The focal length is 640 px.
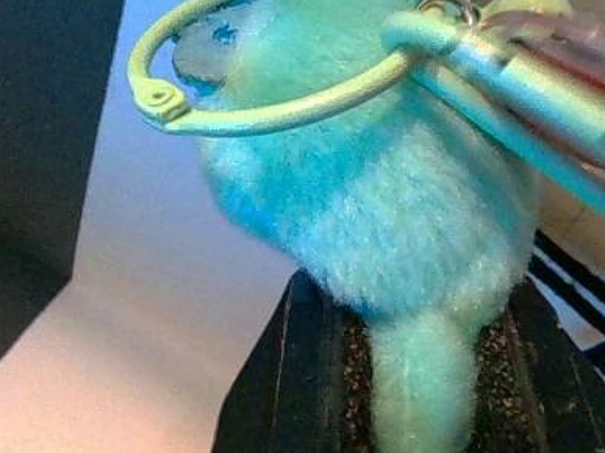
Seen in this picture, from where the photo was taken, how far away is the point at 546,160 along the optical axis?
7.3 centimetres

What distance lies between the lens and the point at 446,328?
74 mm

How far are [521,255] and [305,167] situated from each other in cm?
2.9

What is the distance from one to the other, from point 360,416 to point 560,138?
1.50 inches

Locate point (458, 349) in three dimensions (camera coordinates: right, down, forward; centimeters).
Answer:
(1.8, 1.4, 7.3)

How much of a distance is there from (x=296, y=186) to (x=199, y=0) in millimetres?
46

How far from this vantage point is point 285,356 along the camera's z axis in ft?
0.24

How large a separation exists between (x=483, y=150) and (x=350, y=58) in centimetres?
2.0

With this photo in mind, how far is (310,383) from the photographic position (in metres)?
0.07

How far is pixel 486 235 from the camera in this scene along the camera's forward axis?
0.07 meters

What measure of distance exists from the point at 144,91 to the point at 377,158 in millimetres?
36

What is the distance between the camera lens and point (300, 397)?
7.0 cm

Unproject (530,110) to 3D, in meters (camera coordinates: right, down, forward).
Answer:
(0.025, -0.013, 0.068)

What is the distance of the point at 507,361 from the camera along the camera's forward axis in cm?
7.2

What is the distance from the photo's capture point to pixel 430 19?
7.3 centimetres

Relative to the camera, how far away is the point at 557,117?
0.07 metres

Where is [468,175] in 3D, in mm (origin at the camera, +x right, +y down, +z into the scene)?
(20, -6, 74)

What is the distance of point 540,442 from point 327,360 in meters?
0.02
